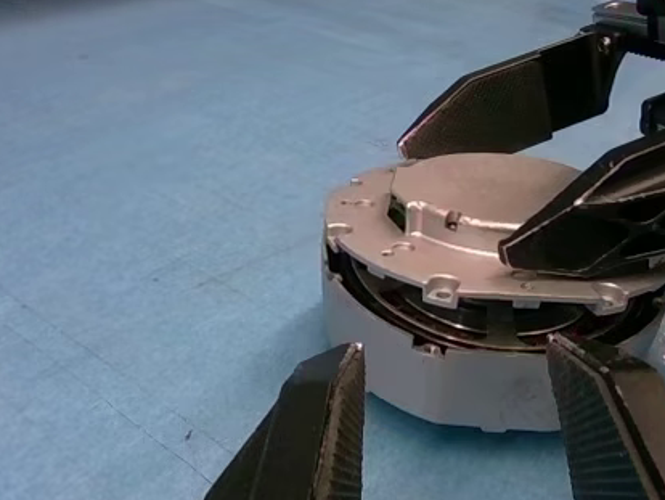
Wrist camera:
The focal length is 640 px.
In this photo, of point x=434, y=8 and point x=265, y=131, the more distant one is point x=434, y=8.
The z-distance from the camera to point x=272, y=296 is 20.9 cm.
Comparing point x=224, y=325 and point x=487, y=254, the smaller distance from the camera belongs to point x=487, y=254.
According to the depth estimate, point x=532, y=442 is 15.8 cm from the camera.
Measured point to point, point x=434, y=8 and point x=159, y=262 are 37.6 cm apart.
